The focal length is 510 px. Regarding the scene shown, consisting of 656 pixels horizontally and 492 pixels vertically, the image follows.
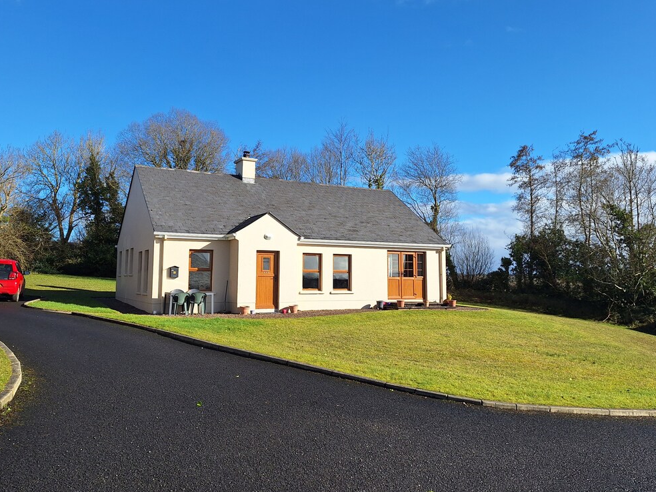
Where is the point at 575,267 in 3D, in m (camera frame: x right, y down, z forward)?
(14.56, 1.26, 31.09)

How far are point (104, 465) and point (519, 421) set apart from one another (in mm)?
5165

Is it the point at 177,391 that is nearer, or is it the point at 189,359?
the point at 177,391

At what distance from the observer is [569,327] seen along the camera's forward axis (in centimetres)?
2105

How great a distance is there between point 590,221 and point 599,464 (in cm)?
2890

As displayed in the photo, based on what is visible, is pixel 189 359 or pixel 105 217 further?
pixel 105 217

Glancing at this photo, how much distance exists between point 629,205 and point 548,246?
532cm

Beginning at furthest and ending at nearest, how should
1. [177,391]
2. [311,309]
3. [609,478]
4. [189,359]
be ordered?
[311,309]
[189,359]
[177,391]
[609,478]

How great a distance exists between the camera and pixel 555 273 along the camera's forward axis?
107ft

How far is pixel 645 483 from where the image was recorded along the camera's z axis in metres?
5.10

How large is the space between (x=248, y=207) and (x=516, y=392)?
15259 mm

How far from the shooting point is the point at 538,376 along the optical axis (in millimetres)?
10675

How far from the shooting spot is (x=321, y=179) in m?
46.4

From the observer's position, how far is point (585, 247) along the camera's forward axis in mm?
30490

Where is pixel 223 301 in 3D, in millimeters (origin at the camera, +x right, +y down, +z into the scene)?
(-3932, 2086, 19288)

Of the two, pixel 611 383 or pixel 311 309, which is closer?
pixel 611 383

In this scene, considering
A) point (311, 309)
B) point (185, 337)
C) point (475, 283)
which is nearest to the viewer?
point (185, 337)

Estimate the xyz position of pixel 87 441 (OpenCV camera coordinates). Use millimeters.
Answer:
(-2468, 1993, 5253)

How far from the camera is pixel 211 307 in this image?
18.6m

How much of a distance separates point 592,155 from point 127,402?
36.7 m

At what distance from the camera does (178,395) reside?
7.15 metres

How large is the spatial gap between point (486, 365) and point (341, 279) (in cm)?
1066

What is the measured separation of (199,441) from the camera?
5402 millimetres
